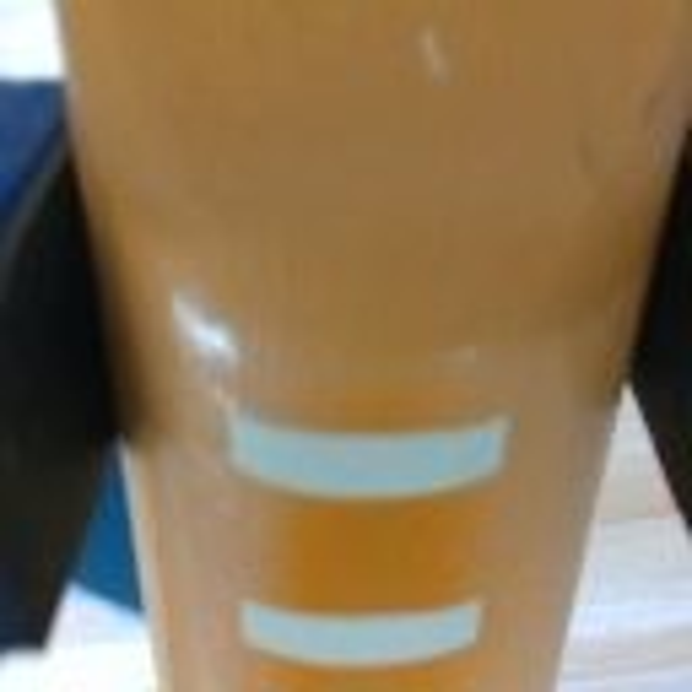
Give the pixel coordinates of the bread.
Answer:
(381, 327)

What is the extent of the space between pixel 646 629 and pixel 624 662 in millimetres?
25

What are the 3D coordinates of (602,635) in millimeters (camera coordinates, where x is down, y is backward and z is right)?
(135, -417, 158)

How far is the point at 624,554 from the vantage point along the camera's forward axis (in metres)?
0.385

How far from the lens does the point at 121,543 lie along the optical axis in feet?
0.856

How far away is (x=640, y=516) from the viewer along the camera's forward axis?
1.215 feet

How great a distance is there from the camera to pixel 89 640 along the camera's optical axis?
1.351ft

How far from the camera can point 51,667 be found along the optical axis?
0.422 meters

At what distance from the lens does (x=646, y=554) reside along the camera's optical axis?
0.384 metres

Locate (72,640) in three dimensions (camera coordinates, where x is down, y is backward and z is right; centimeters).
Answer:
(13.6, -41.2, -16.7)

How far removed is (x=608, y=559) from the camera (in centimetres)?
38.6

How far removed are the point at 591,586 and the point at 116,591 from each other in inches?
10.83

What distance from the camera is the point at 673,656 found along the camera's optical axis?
42.8 centimetres
